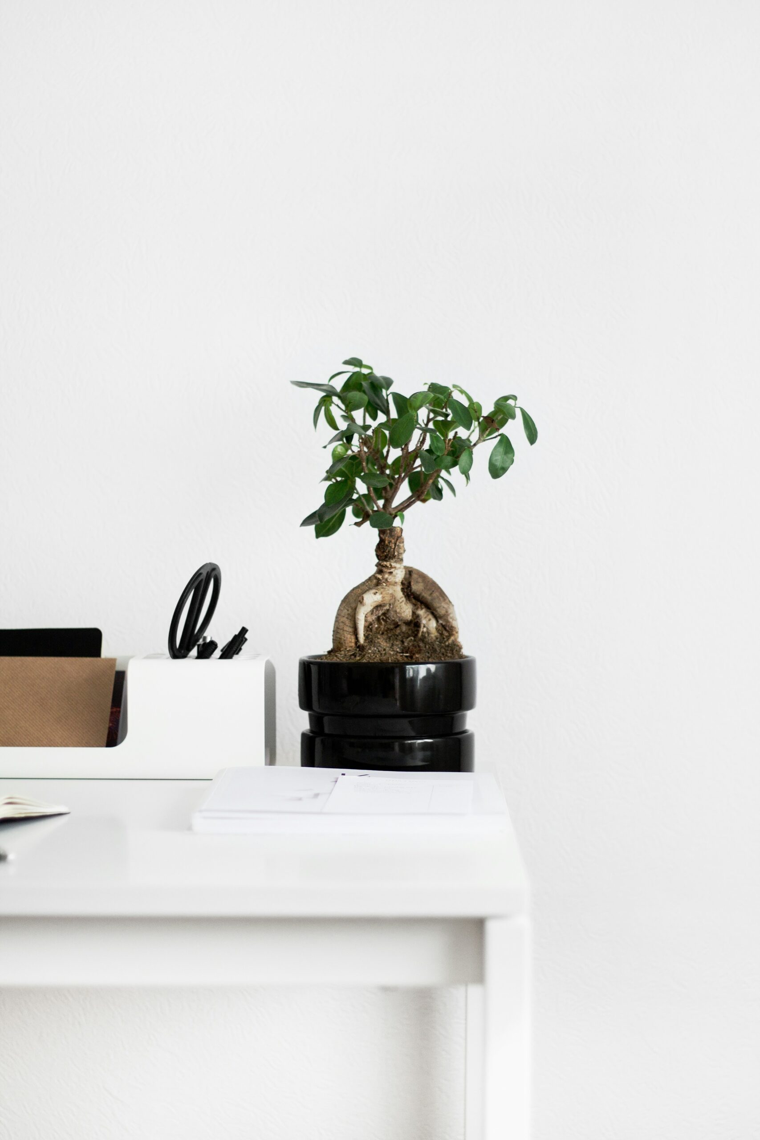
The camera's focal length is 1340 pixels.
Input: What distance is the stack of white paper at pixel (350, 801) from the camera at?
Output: Maybe 97.5 cm.
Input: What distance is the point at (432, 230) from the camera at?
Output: Maybe 135.1 cm.
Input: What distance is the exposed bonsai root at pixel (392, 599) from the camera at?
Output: Maybe 117.5 cm.
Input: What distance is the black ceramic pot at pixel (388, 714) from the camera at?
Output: Maybe 111.1 cm.
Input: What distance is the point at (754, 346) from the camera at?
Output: Maybe 133.7 cm.
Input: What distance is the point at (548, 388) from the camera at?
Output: Maybe 134.5 cm.
